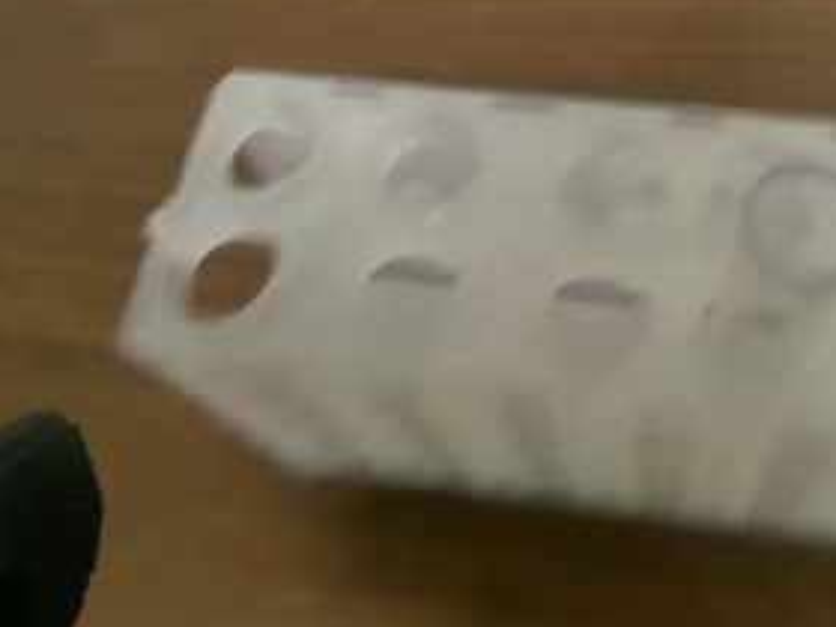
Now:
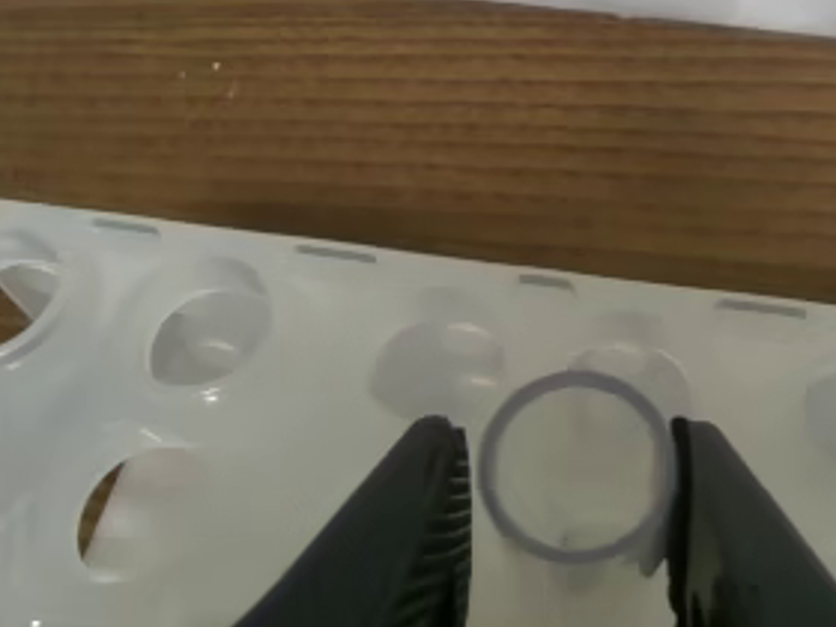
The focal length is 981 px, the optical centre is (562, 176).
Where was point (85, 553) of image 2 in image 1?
[369, 328]
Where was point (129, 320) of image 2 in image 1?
[371, 161]
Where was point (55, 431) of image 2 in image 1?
[326, 244]
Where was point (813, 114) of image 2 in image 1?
out of view
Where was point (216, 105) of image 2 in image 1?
[356, 5]
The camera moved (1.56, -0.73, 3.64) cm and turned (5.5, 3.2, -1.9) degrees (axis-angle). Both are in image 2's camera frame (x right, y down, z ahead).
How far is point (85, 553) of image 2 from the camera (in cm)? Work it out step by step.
In image 1: (369, 328)
Lens distortion: small
Corrected for the turn = (369, 328) rotated by (-5.5, -3.2, 1.9) degrees = (300, 421)
Shift in x = 300 - 85 = 215 px
Pixels from centre = 300 - 562 = -262 px
Depth = (focal length × move right - pixels from centre × move ahead) / shift = (981 × 1.56 - (-262) × 3.64) / 215 = (1530.36 - (-953.68)) / 215 = 2484.04 / 215 = 11.6 cm
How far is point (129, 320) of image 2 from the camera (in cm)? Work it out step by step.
In image 1: (371, 161)
Lens distortion: small
Corrected for the turn = (371, 161) rotated by (-5.5, -3.2, 1.9) degrees = (312, 248)
Shift in x = 312 - 129 = 183 px
Pixels from centre = 312 - 562 = -250 px
Depth = (focal length × move right - pixels from centre × move ahead) / shift = (981 × 1.56 - (-250) × 3.64) / 183 = (1530.36 - (-910)) / 183 = 2440.36 / 183 = 13.3 cm
